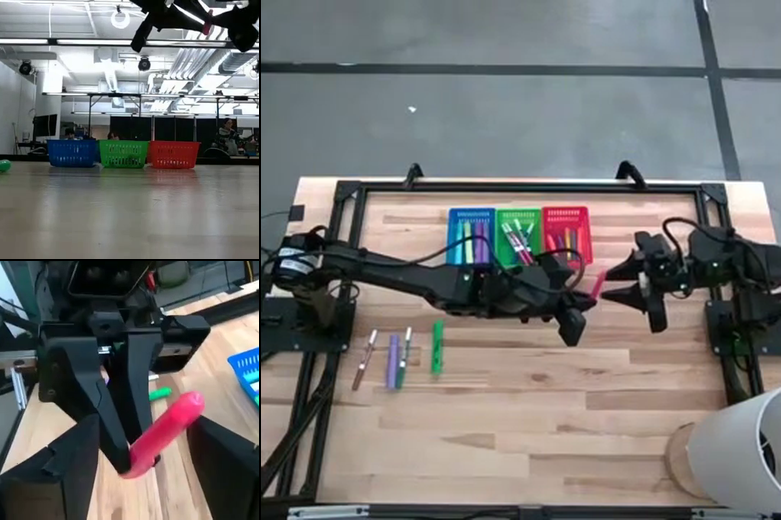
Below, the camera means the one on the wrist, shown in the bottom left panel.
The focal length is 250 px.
Sideways adjustment for the marker @ (168, 433) in centimeters?
right by 0.7 cm
